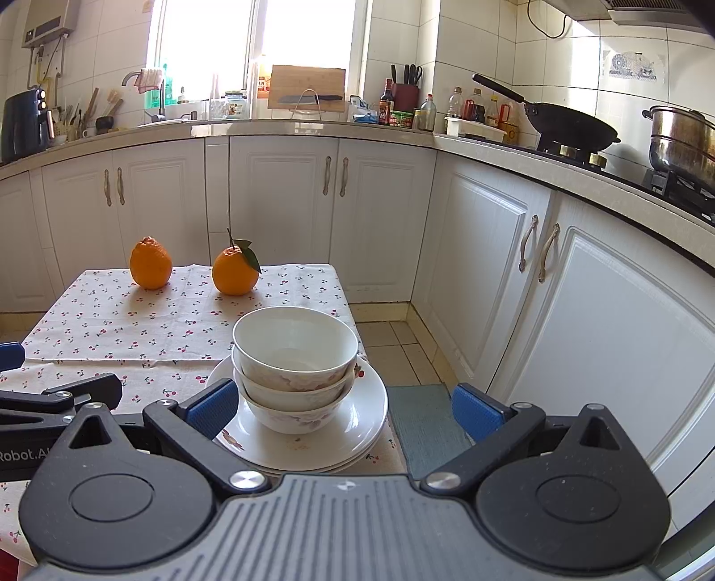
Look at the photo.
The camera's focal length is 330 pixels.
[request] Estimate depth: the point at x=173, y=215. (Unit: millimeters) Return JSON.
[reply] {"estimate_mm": 1073}
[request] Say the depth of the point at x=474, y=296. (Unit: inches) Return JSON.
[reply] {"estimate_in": 37.9}
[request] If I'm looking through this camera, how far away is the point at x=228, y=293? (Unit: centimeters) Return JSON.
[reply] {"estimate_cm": 53.8}
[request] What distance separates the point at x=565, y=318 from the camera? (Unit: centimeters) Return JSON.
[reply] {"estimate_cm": 60.5}
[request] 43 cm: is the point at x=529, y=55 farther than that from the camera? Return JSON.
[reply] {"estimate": true}
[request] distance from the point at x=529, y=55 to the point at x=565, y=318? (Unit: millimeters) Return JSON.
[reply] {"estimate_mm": 1339}
